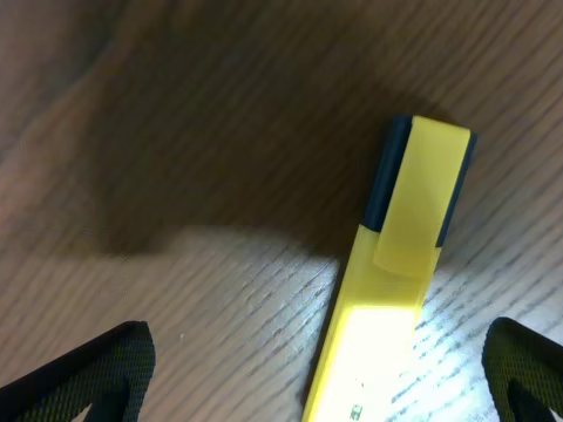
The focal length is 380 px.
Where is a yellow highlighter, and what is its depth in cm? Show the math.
Location: (413, 211)
Endpoints: (348, 264), (428, 288)
Size in pixels = sqrt((428 - 348)**2 + (288 - 264)**2) = 84 px
Real size ~ 2.4 cm
Distance = focal length * real size / size in pixels = 380 * 2.4 / 84 = 10.9 cm
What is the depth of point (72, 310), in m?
0.132
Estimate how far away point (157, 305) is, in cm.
13.0
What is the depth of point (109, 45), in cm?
11.3
